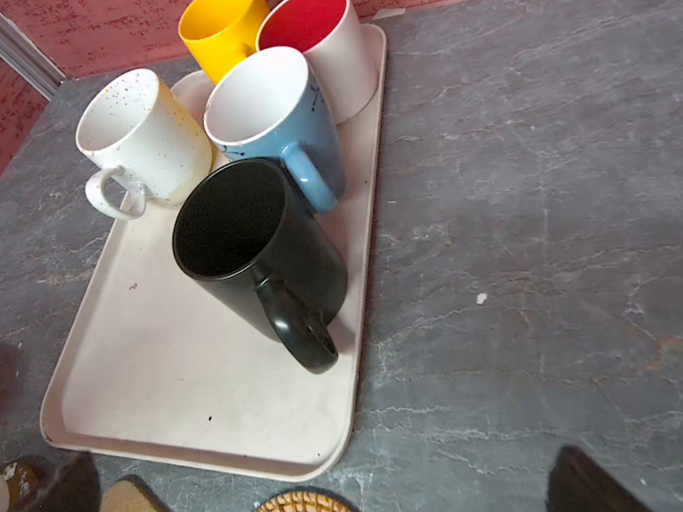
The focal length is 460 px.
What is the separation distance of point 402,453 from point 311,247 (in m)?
0.122

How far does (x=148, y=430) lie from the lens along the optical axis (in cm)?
34.3

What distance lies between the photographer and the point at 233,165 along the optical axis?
0.292m

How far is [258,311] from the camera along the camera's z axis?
28.0 centimetres

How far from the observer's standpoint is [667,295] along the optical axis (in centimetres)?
26.3

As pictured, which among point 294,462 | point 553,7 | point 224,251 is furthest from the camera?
point 553,7

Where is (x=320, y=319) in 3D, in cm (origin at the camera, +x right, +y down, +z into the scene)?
(-1.5, 3.7, 30.4)

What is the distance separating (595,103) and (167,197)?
0.356 m

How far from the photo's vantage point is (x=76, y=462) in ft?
0.294

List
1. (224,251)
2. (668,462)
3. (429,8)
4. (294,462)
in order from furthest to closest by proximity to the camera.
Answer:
1. (429,8)
2. (224,251)
3. (294,462)
4. (668,462)

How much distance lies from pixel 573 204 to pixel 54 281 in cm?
47.8

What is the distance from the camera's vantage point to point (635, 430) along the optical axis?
9.57 inches

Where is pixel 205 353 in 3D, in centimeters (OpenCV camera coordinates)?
(-10.4, 6.8, 35.5)

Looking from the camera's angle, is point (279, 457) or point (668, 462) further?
point (279, 457)

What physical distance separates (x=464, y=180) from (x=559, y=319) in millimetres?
113

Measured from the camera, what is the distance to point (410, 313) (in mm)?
312

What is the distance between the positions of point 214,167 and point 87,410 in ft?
0.742

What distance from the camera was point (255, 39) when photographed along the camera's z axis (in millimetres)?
385

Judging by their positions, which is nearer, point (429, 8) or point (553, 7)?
point (553, 7)

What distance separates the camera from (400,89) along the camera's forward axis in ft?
1.337

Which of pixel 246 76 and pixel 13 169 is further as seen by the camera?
pixel 13 169

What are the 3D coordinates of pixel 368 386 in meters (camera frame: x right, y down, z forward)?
(0.016, 0.076, 0.301)

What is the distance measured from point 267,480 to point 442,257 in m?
0.174
